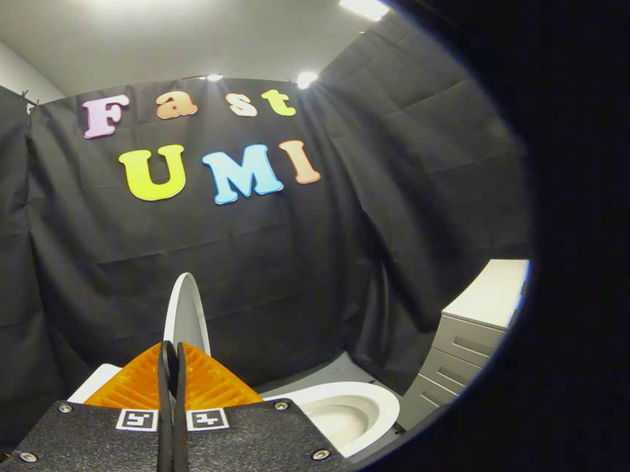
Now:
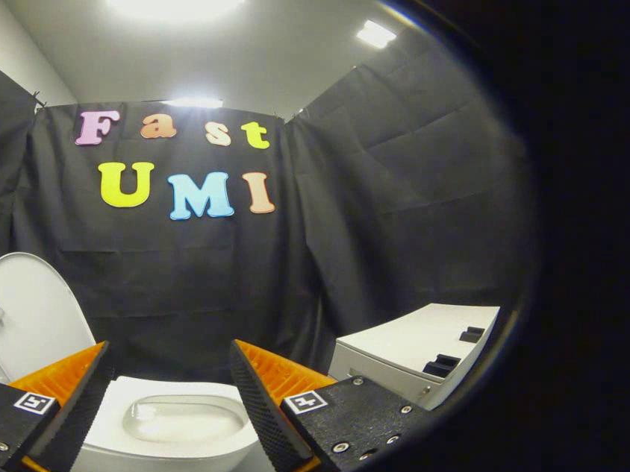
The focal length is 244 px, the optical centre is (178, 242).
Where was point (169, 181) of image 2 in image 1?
[204, 162]
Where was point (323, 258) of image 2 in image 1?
[381, 225]
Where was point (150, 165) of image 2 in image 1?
[178, 148]
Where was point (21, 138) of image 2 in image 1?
[19, 142]
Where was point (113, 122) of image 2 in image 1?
[122, 107]
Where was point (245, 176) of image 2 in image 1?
[283, 145]
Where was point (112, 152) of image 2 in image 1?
[131, 140]
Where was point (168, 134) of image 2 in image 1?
[189, 111]
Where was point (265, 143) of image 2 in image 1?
[291, 110]
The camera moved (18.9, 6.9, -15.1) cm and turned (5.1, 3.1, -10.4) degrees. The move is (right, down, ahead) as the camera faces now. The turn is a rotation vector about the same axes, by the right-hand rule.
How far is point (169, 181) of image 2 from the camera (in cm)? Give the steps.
Same point in image 1: (204, 162)
Lens distortion: too large to triangulate
Depth ~ 136.6 cm
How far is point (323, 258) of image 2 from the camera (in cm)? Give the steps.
Same point in image 1: (381, 225)
Lens distortion: too large to triangulate
Depth ~ 108.4 cm
